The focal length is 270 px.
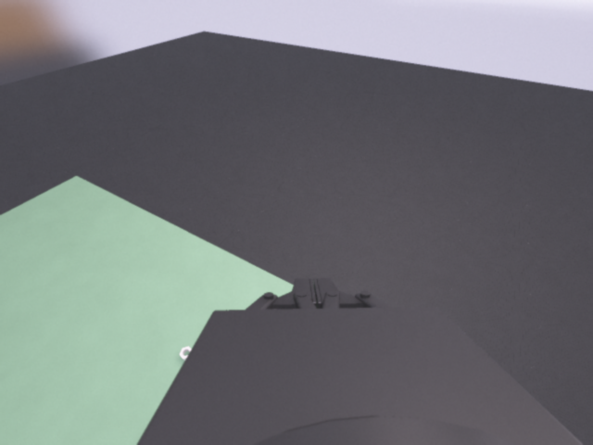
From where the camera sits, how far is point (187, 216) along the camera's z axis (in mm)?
1613

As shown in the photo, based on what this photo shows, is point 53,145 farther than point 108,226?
Yes

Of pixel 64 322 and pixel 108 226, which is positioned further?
pixel 108 226

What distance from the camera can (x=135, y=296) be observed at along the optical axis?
491 mm

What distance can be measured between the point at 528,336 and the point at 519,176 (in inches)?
50.12

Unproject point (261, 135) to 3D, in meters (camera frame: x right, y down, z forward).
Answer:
(-0.294, -0.732, 2.301)

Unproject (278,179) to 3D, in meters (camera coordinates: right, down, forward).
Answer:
(-0.124, -0.296, 1.874)

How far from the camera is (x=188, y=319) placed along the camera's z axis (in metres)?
0.46

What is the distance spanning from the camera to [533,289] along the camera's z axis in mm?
1282

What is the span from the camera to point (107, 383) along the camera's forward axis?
393mm

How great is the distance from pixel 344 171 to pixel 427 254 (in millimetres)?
814

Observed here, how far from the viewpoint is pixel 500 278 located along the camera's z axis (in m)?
1.32

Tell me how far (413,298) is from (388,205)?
641mm

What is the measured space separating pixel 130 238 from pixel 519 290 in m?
1.59

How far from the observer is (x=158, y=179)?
186.6 centimetres

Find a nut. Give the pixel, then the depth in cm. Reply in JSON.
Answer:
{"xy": [183, 351], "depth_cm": 41.9}

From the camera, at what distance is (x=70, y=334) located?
1.450 feet

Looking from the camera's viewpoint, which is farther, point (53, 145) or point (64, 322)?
point (53, 145)
